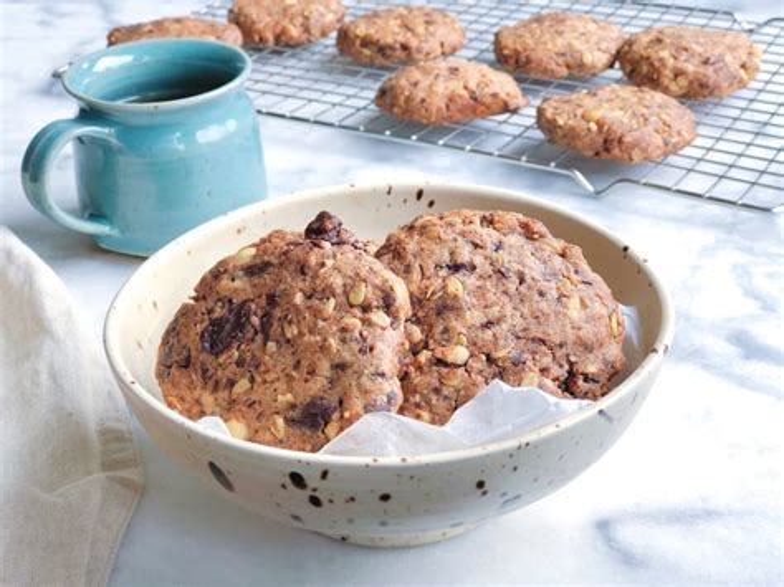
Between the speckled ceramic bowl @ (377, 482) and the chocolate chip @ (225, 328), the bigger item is the speckled ceramic bowl.
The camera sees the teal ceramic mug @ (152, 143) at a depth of 27 inches.
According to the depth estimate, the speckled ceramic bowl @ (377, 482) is 19 inches from the camera.
